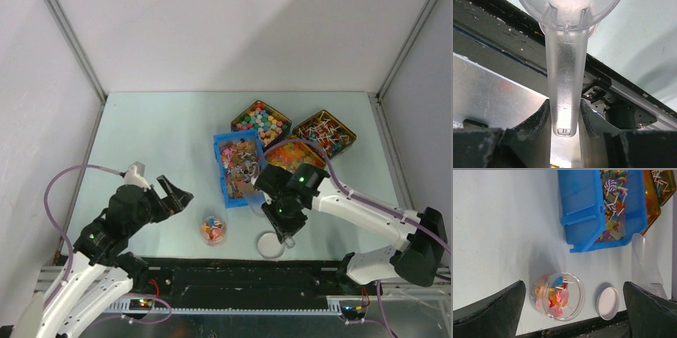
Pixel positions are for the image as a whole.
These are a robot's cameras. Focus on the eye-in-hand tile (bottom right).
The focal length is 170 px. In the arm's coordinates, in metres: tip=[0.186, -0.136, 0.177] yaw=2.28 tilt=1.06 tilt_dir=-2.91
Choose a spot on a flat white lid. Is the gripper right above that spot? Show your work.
Flat white lid: at (607, 303)
Going straight down, the gripper lands at: (507, 275)
Gap right in the picture ≈ 0.261 m
Gap up in the picture ≈ -0.083 m
Picture right, in the arm's axes = (cos(yaw), sin(yaw)) = (cos(2.28), sin(2.28)) = (-0.651, 0.759)
Picture up, in the arm's axes = (-sin(yaw), cos(yaw)) = (-0.759, -0.651)
Move = gap right * picture right + gap up * picture up = 0.261 * (-0.651, 0.759) + (-0.083) * (-0.759, -0.651) = (-0.107, 0.252) m
Goal = tip + move = (0.186, -0.136) + (-0.107, 0.252) = (0.079, 0.116) m
Length of the move = sqrt((-0.107)^2 + 0.252^2) = 0.274 m
Lined up (within 0.02 m)? 0.274 >= 0.02, so no
